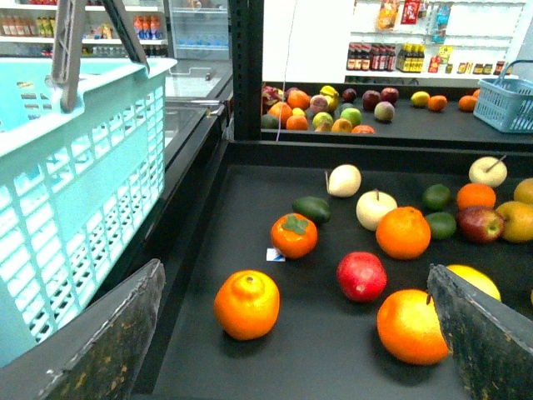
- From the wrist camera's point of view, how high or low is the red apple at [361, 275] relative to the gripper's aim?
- 28.6 cm down
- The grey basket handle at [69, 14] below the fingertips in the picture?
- no
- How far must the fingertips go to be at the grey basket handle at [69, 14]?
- 25.7 cm
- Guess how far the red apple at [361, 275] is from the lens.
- 51.8 cm
